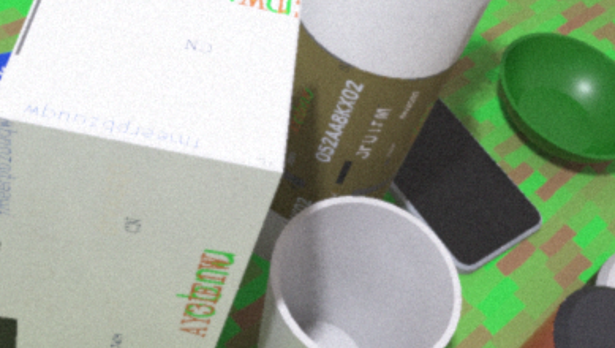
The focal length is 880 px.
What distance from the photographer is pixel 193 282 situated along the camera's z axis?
286 millimetres

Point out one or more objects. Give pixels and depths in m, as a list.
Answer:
- box [130,182]: 0.246 m
- cup [351,309]: 0.425 m

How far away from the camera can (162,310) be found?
0.991 feet

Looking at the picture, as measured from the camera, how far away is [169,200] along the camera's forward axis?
251 mm

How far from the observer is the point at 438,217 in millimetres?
486

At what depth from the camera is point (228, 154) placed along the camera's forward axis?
0.236 meters

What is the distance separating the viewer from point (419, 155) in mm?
510

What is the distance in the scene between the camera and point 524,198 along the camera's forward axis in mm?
510

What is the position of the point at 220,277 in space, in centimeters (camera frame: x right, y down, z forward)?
(-2.7, 3.2, 28.3)

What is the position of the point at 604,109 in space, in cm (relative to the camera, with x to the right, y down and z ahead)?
(20.0, -4.2, 57.1)

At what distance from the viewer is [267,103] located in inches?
9.83
